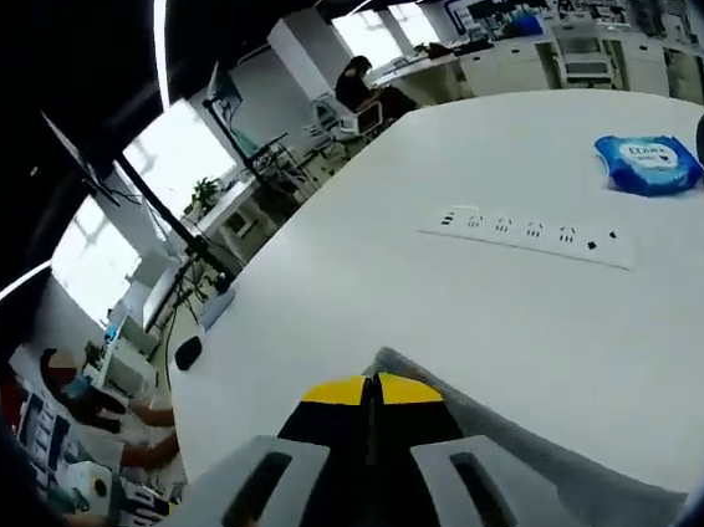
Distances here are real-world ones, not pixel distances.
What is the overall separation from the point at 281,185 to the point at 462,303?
6.947 feet

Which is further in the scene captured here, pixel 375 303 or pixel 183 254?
pixel 183 254

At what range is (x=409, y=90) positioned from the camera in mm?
2746

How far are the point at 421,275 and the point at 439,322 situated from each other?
0.075 metres

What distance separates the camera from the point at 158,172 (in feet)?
10.475

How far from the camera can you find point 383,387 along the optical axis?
96 millimetres

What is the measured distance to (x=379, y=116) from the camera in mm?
2380

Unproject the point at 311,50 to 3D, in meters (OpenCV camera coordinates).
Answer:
(-0.691, -3.371, 3.121)

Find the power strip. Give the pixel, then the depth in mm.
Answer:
(536,233), 245 mm

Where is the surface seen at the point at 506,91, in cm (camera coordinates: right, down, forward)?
(141.7, -160.0, 173.1)

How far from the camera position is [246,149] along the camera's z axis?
1.578 metres

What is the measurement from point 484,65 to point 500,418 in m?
2.667

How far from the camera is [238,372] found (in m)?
0.377

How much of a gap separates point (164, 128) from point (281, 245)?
4.347 m

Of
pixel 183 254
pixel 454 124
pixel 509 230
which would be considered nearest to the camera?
pixel 509 230

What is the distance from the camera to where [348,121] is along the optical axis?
2.528 m

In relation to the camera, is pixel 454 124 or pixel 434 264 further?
pixel 454 124

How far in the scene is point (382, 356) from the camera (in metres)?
0.261
